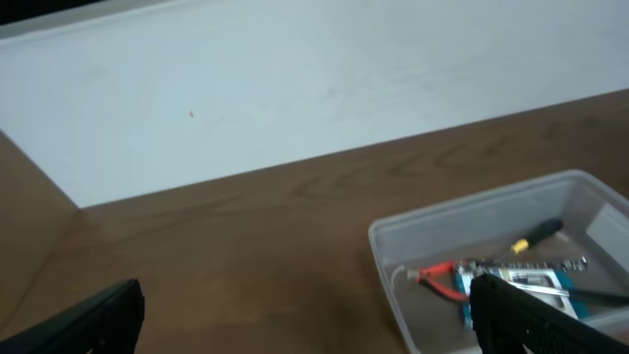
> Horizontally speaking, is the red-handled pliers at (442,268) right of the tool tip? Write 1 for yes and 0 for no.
1
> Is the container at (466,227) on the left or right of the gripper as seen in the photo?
right
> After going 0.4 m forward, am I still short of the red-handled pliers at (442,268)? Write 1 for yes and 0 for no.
0
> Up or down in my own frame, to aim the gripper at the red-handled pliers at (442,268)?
down
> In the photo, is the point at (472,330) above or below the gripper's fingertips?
below
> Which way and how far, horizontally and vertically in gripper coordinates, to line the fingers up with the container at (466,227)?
right 0.222 m, down 0.203 m
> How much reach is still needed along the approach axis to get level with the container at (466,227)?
0.323 m
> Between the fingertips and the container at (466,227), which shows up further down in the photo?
the fingertips
